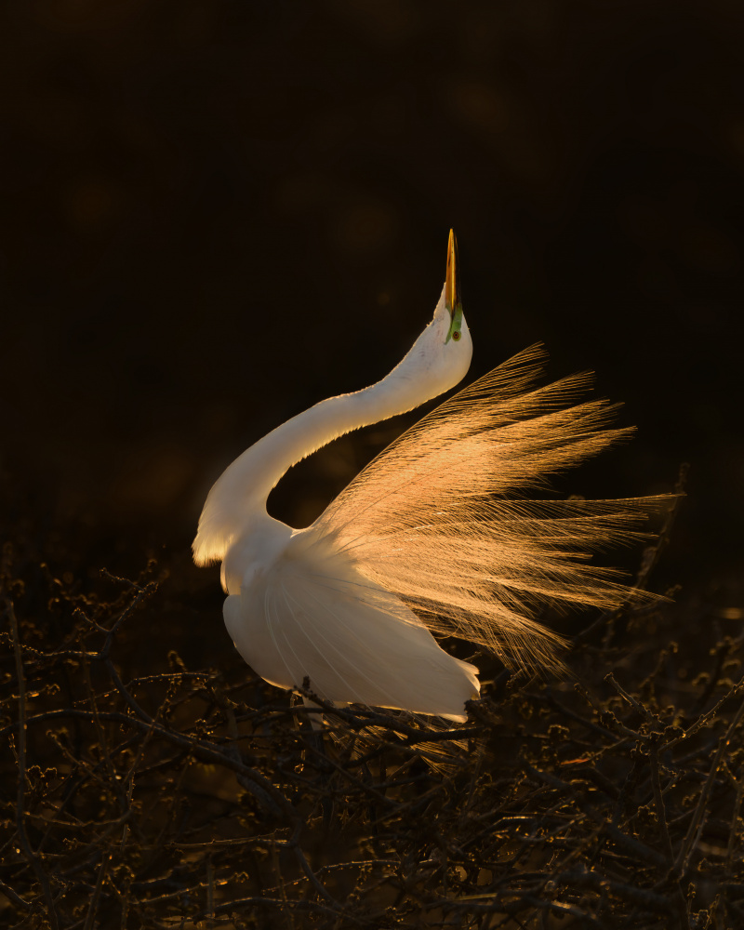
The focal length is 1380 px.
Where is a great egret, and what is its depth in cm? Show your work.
Location: (417, 532)
Endpoints: (238, 647), (610, 405)
Apparent size = sqrt((610 - 238)^2 + (647 - 405)^2) = 444 px
Physical size: about 55.0 cm
Distance = focal length * physical size / apparent size = 1380 * 55.0 / 444 = 170.9 cm
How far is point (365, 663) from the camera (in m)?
1.693
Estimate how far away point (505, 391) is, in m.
1.744
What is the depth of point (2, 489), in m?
2.114
